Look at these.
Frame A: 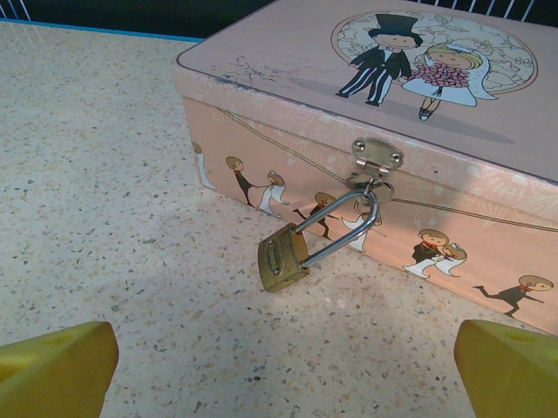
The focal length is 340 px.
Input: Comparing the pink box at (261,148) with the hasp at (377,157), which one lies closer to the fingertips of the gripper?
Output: the hasp
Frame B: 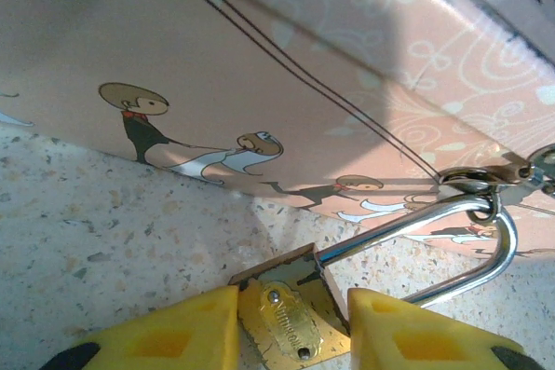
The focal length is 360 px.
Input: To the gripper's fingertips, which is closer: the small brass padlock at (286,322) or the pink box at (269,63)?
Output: the small brass padlock
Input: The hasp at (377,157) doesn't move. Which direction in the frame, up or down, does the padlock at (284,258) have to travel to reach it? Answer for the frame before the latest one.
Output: up
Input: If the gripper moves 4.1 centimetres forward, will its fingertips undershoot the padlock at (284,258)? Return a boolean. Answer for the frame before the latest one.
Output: true
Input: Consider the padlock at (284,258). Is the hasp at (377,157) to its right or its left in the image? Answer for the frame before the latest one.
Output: right
